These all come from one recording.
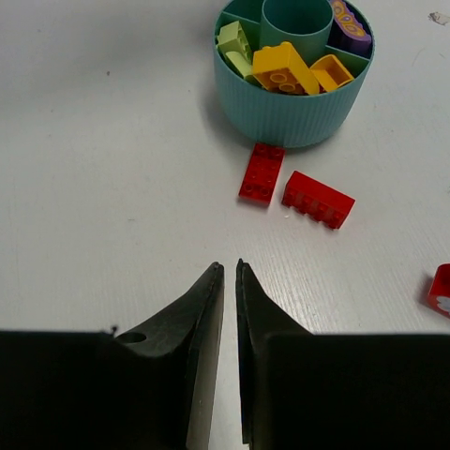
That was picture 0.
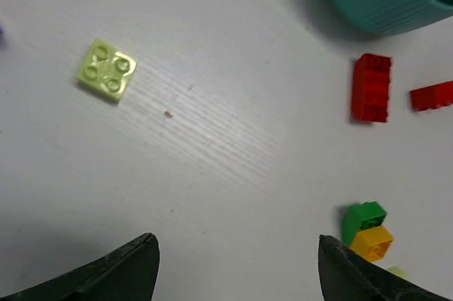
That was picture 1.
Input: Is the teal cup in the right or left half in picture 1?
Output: Right
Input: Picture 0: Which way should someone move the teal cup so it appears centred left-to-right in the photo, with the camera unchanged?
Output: Left
